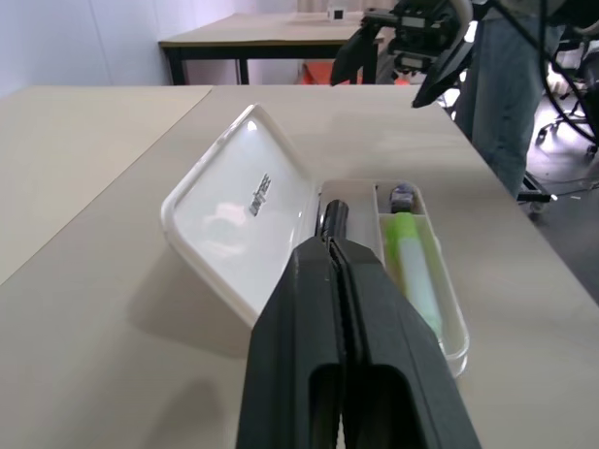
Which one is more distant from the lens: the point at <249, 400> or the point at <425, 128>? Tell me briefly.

The point at <425, 128>, I'd say.

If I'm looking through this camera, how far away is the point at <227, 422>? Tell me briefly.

About 17.2 cm from the camera.

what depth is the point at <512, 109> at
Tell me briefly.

Somewhere near 114.3 cm.

